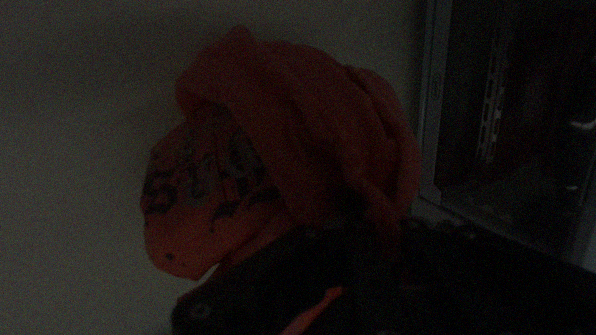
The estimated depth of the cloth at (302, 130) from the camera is 0.147m.
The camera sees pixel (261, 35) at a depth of 0.286m.
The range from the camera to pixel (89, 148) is 0.258m.
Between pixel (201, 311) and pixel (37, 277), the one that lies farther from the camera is pixel (37, 277).
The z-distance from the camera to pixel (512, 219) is 0.315m.
